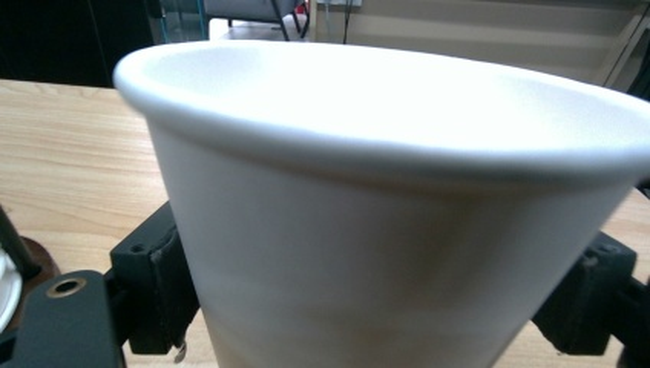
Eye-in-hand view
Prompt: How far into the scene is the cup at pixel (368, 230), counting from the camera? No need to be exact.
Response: 39 mm

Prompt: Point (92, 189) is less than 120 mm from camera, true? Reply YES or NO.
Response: NO

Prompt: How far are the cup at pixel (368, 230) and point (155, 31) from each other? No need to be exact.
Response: 1454 mm

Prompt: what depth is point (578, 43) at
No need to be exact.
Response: 1250 mm

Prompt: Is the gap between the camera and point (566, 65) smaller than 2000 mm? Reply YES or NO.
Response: YES

